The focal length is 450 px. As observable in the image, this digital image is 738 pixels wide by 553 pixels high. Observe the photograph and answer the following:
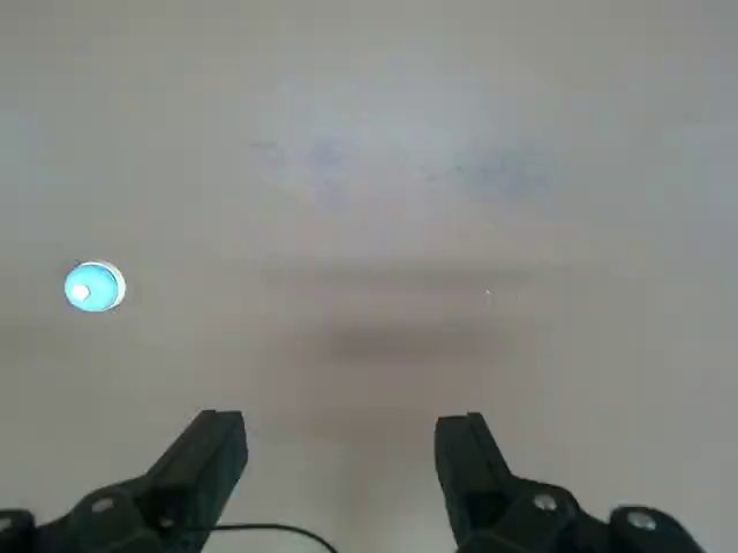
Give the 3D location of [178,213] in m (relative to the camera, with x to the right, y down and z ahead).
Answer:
(-0.238, -0.083, 0.544)

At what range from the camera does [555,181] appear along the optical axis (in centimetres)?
53.1

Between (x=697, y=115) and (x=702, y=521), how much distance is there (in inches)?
21.66

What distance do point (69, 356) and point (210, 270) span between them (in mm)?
229

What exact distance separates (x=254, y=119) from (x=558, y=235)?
1.282ft

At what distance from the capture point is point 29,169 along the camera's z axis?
0.54 m

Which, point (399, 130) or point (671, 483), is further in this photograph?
point (671, 483)

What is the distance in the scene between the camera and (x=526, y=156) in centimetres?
52.6

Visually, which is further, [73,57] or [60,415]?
[60,415]

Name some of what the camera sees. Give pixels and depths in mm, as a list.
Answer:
- bell (95, 287): 533 mm

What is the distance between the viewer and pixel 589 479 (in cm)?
61.3

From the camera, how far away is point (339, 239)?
548 mm

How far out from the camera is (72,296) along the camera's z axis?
0.53 metres

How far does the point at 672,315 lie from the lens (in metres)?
0.56

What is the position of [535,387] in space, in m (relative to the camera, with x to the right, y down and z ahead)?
(0.214, 0.140, 0.585)

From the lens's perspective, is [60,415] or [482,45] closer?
[482,45]

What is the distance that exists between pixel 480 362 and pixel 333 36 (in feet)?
1.42

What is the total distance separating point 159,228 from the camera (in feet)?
1.80
